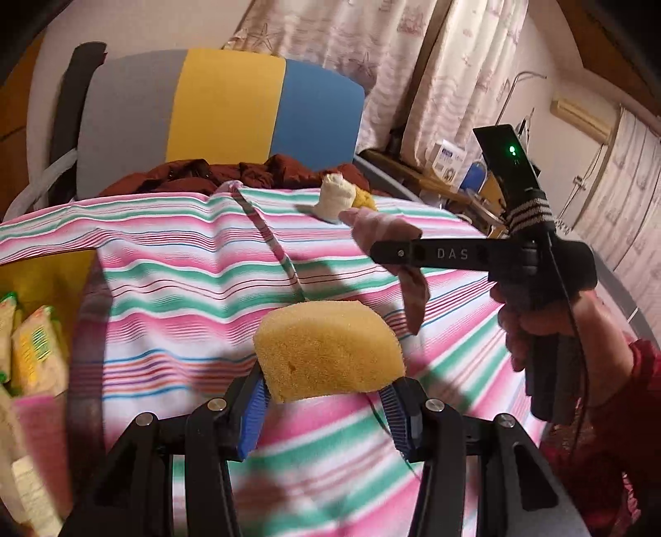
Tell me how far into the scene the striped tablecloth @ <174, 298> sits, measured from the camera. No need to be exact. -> 19 cm.
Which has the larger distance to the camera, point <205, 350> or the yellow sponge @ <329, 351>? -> Point <205, 350>.
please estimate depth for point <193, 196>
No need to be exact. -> 35 cm.
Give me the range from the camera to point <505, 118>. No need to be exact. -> 130 cm.
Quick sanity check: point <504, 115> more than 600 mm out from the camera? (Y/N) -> Y.
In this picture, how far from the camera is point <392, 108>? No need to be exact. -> 102 cm.
